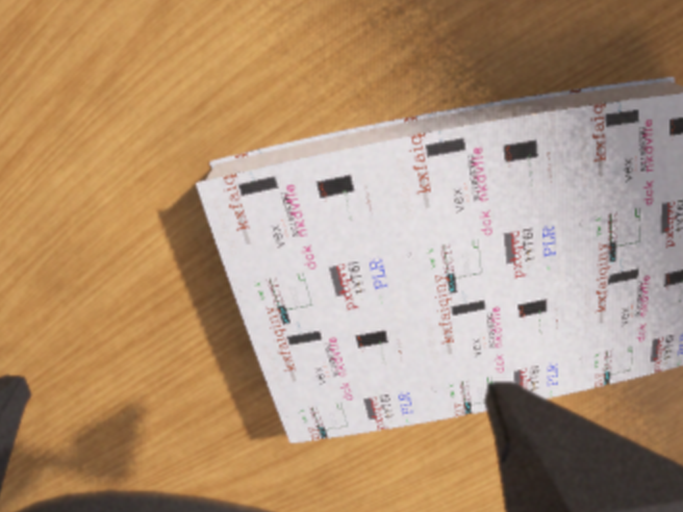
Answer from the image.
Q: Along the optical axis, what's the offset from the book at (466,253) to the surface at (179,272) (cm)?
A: 3.5 cm
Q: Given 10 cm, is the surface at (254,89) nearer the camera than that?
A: No
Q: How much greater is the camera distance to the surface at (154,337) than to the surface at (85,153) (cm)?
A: 4.5 cm
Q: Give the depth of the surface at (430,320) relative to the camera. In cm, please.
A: 24.2 cm
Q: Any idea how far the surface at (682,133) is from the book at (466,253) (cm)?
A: 10.2 cm
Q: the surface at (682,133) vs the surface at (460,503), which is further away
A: The surface at (460,503)
